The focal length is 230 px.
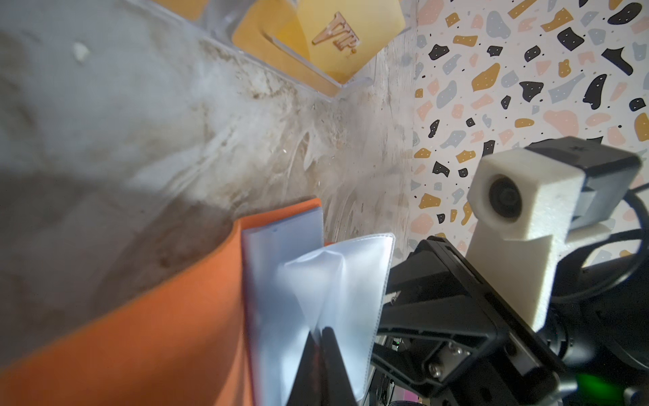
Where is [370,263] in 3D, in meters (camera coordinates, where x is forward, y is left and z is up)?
(0.114, -0.025, -0.023)

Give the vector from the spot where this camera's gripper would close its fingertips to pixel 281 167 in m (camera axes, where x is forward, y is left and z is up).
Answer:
(0.024, 0.019, 0.073)

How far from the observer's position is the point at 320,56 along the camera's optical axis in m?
0.113

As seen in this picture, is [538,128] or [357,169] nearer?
[357,169]

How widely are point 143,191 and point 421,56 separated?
708 mm

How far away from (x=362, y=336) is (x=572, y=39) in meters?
0.724

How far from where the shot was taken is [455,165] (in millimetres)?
593

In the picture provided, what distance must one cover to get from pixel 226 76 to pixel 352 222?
0.510 feet

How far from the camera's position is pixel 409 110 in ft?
1.564

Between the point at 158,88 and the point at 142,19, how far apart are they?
0.053 feet

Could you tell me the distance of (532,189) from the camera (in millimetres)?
89

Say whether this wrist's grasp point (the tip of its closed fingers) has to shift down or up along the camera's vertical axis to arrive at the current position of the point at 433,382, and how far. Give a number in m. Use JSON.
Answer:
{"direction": "down", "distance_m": 0.039}

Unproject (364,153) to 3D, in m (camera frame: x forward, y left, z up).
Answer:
(0.236, -0.046, 0.058)

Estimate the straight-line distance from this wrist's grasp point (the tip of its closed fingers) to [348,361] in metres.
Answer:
0.027

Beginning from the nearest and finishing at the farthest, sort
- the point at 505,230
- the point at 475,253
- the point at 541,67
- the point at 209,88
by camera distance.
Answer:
1. the point at 209,88
2. the point at 505,230
3. the point at 475,253
4. the point at 541,67

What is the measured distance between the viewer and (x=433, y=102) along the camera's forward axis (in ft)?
1.931

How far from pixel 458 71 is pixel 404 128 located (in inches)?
11.04

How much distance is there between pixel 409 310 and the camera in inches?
4.77

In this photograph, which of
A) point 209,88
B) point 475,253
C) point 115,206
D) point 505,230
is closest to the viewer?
point 115,206

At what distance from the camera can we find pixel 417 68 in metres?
0.591

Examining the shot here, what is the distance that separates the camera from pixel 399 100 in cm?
37.3

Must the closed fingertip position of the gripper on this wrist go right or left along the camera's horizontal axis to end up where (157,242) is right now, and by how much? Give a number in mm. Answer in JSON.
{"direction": "left", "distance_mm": 48}

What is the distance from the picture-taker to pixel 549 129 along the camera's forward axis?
0.507 m

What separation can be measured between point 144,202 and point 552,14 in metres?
0.772

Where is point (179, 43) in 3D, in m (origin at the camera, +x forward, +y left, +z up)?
(0.070, 0.043, 0.049)

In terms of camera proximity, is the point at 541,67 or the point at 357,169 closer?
the point at 357,169

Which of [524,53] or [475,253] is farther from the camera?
[524,53]
